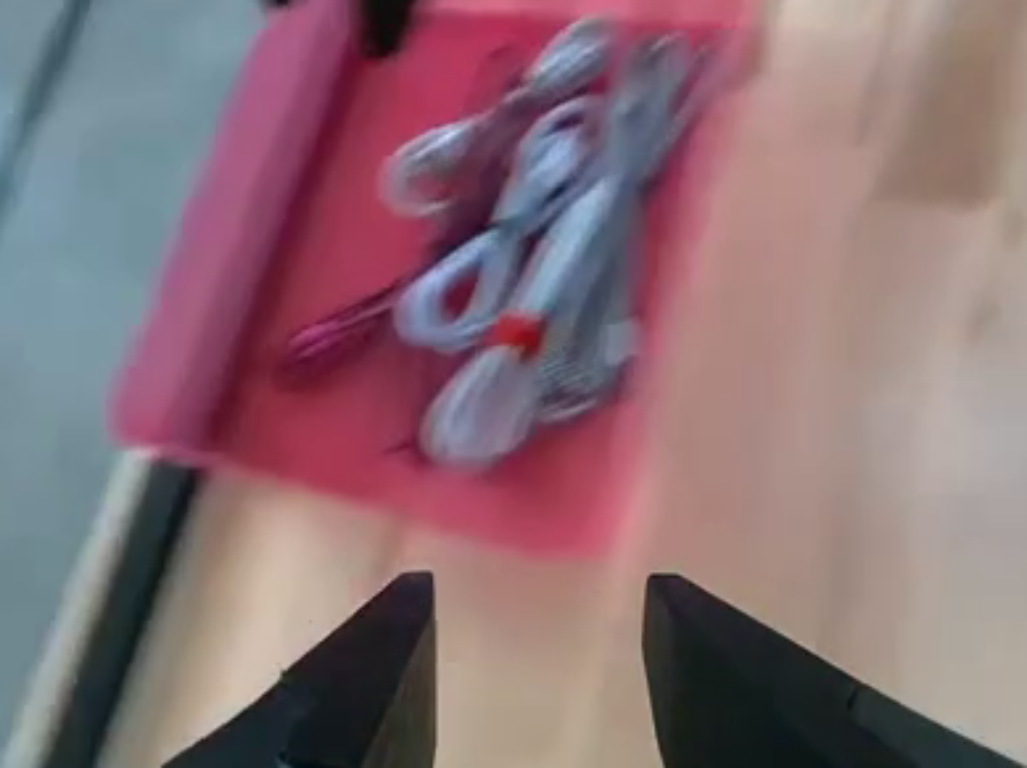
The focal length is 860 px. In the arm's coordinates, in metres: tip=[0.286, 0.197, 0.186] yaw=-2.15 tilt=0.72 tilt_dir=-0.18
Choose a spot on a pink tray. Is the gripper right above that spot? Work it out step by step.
Pink tray: pixel (294, 241)
Where the gripper would land: (703, 690)
Gap right in the picture ≈ -0.159 m
Gap up in the picture ≈ 0.194 m
Picture right, in the arm's axes = (cos(yaw), sin(yaw)) = (cos(-2.15), sin(-2.15)) = (-0.547, -0.837)
Picture up, in the arm's axes = (-sin(yaw), cos(yaw)) = (0.837, -0.547)
Move = gap right · picture right + gap up · picture up = -0.159 · (-0.547, -0.837) + 0.194 · (0.837, -0.547) = (0.249, 0.027) m
New position = tip + move = (0.286, 0.197) + (0.249, 0.027) = (0.535, 0.224) m
Length of the move = √(0.249² + 0.027²) = 0.250 m
Lined up (within 0.02 m)? 0.250 ≥ 0.02, so no
